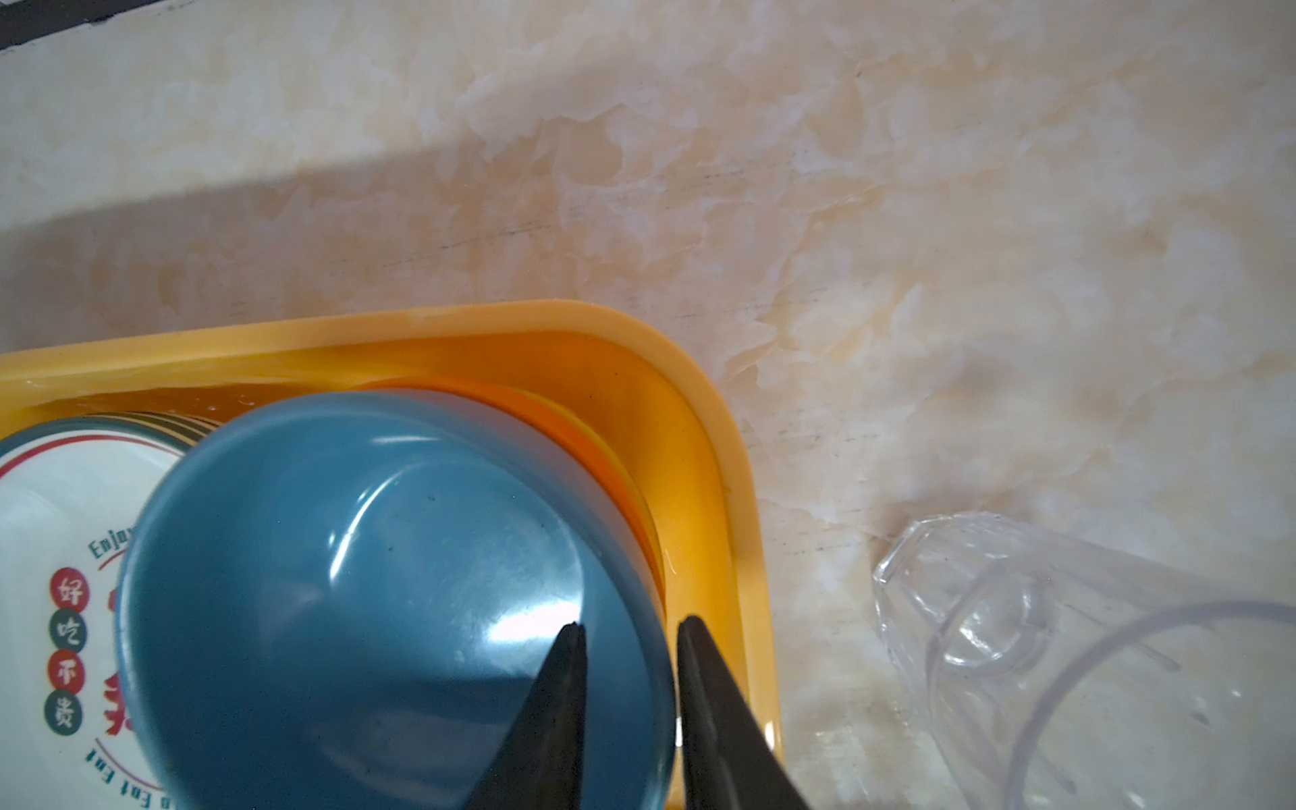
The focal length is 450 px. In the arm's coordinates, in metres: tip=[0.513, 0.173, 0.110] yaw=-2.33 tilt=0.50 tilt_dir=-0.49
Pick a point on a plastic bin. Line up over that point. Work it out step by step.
Plastic bin: at (700, 393)
Where the gripper would land: (658, 520)
Gap right in the picture ~ 0.015 m
Gap up in the picture ~ 0.049 m
Picture right, in the arm's axes = (cos(yaw), sin(yaw)) = (cos(-2.33), sin(-2.33)) = (-0.688, -0.725)
Picture up, in the arm's axes = (-sin(yaw), cos(yaw)) = (0.725, -0.688)
Move = gap right * picture right + gap up * picture up = 0.015 * (-0.688, -0.725) + 0.049 * (0.725, -0.688) = (0.025, -0.045) m
New position = tip + move = (0.513, 0.173) + (0.025, -0.045) = (0.538, 0.128) m
Distance to move = sqrt(0.025**2 + (-0.045)**2) = 0.051 m
Lined up before the move (within 0.02 m)? 0.051 >= 0.02, so no
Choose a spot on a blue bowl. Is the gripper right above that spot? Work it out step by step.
Blue bowl: at (349, 596)
Where the gripper would land: (658, 520)
Gap right in the picture ~ -0.080 m
Gap up in the picture ~ -0.003 m
Picture right, in the arm's axes = (cos(yaw), sin(yaw)) = (cos(-2.33), sin(-2.33)) = (-0.688, -0.725)
Picture up, in the arm's axes = (-sin(yaw), cos(yaw)) = (0.725, -0.688)
Move = gap right * picture right + gap up * picture up = -0.080 * (-0.688, -0.725) + (-0.003) * (0.725, -0.688) = (0.053, 0.060) m
New position = tip + move = (0.513, 0.173) + (0.053, 0.060) = (0.566, 0.233) m
Distance to move = sqrt(0.053**2 + 0.060**2) = 0.080 m
Lined up (within 0.02 m)? 0.080 >= 0.02, so no
